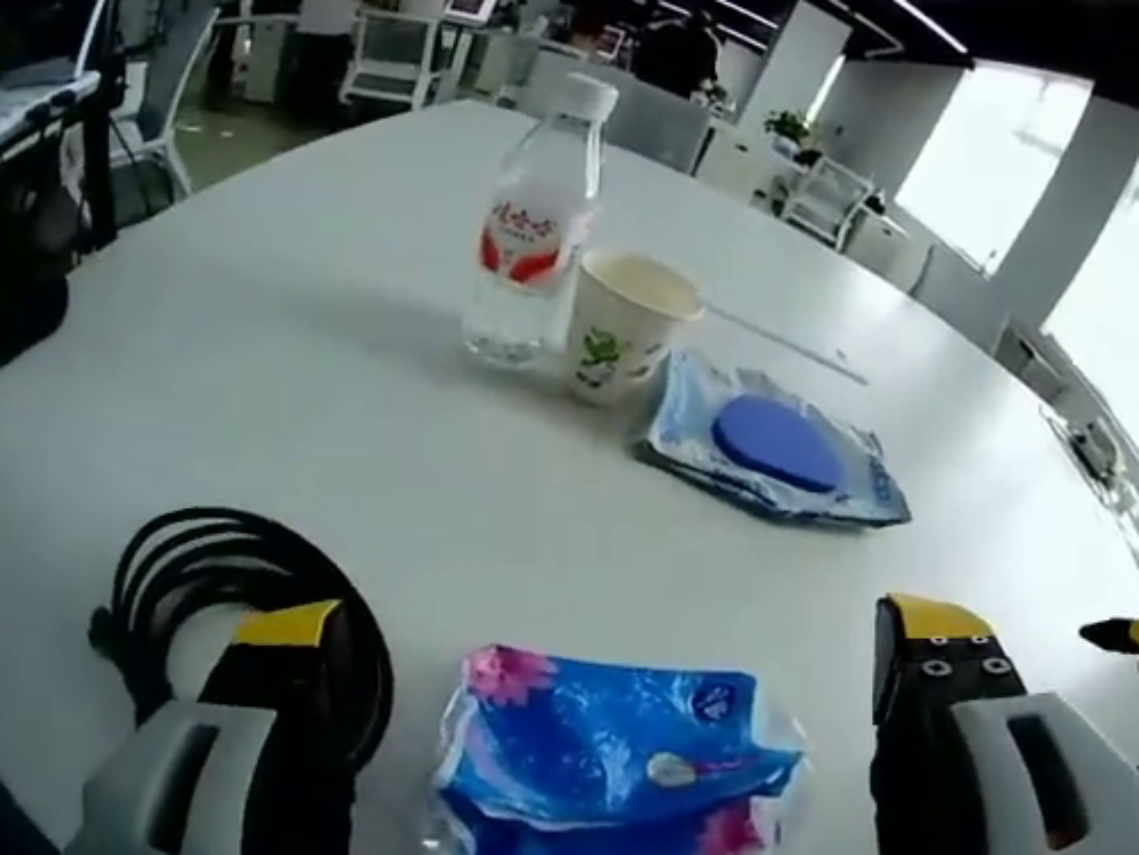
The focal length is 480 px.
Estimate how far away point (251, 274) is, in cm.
26.4
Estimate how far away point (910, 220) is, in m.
3.330
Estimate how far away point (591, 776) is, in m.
0.126
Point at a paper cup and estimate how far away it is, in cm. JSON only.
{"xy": [625, 322], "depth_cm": 25.4}
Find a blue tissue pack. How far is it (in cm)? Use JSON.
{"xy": [611, 771], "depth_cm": 13.0}
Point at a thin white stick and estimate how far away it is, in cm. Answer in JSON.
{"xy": [782, 340], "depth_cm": 48.6}
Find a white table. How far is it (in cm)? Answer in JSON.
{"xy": [281, 356], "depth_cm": 23.1}
